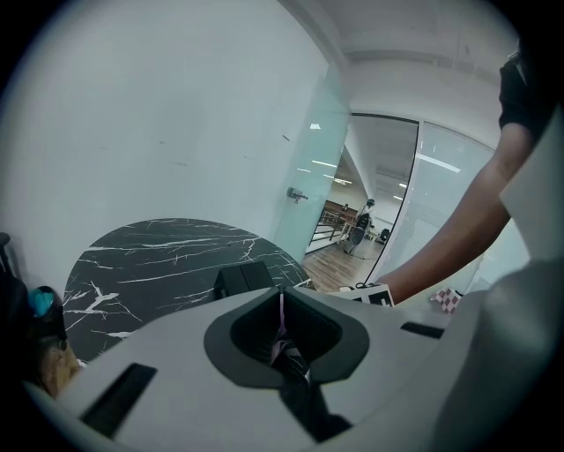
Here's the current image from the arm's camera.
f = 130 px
The spot at pixel 184,216 or the phone at 243,277: which one is nearer the camera?
Answer:
the phone at 243,277
Estimate how far from the lens the spot at pixel 281,276 is. (Unit: centimetres) A rough figure will do.
Answer:
The depth is 47 cm.
Work out how much farther the spot at pixel 289,190 lies from the camera than the spot at pixel 189,240 does. (Unit: centimetres) A rough figure will do.
Answer:
Approximately 49 cm.
Could you estimate how far the spot at pixel 194,214 is from the camera in centimetres? A rough figure will do.
Answer:
It's 68 cm away.
Depth estimate for the spot at pixel 233,201, please. (Unit: centimetres) A rough figure will do.
Answer:
84 cm.
